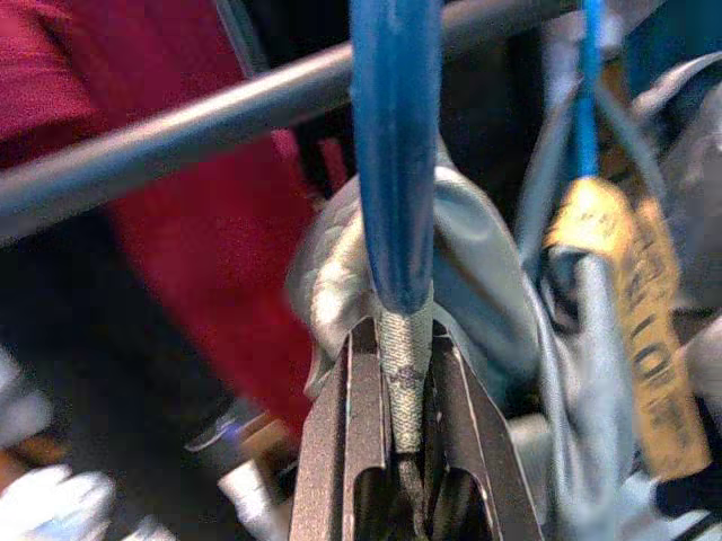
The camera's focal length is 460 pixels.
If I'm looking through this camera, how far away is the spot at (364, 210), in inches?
2.5in.

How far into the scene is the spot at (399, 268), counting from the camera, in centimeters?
6.6cm.

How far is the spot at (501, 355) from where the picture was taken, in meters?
0.123m.

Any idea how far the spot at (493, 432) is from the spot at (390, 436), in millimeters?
16mm.

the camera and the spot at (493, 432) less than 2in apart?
No.

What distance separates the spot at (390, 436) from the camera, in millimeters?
74mm.

